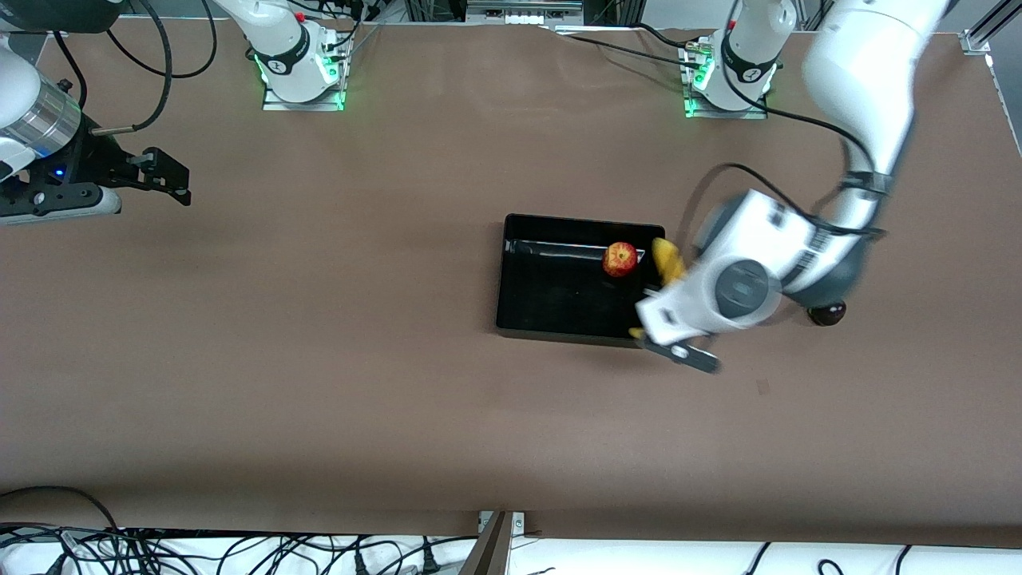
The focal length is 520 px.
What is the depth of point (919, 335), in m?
1.08
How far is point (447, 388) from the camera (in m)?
1.04
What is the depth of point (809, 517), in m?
0.97
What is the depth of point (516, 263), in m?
1.12
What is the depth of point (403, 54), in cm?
130.9
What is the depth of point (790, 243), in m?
0.60
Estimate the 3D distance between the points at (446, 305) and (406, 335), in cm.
10.4
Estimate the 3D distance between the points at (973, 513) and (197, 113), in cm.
184.6
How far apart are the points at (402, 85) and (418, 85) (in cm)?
4.2
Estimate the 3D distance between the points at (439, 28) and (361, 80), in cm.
24.3
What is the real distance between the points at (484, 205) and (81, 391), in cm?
89.9
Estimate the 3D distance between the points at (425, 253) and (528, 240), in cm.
22.8
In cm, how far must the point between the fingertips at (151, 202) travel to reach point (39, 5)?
30.0
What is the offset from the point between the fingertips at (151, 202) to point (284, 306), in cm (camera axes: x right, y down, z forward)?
0.8, 15.4, 39.6
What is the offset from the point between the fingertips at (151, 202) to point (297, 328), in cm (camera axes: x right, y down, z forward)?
4.1, 20.0, 38.1
